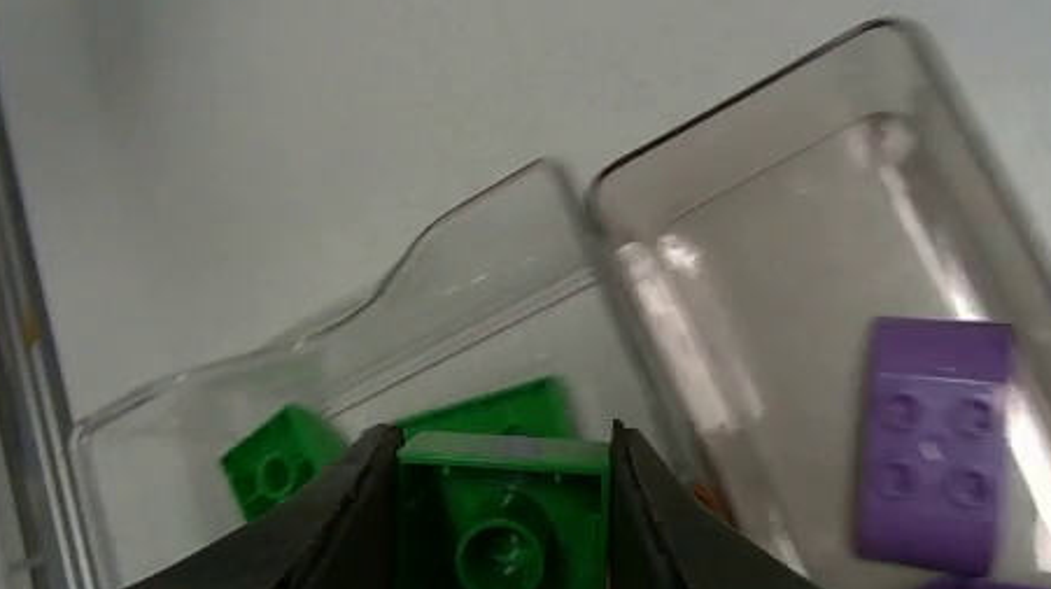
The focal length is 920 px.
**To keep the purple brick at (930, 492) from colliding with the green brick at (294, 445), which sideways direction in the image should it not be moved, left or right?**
left

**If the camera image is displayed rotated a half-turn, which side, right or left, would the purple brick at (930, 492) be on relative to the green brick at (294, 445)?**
left

